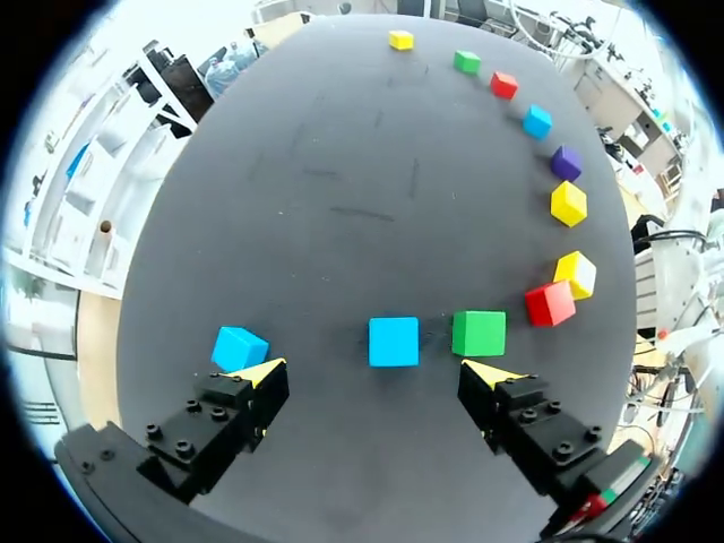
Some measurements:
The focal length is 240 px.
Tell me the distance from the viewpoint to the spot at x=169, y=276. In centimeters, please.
19.1 centimeters.
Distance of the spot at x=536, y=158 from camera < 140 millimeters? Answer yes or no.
No.
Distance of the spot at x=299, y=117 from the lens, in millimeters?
230 millimeters.
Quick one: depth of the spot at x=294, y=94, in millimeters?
244 millimeters.
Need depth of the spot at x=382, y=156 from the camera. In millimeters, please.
209 millimeters.
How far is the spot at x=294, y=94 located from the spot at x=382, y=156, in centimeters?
18.2 centimeters.
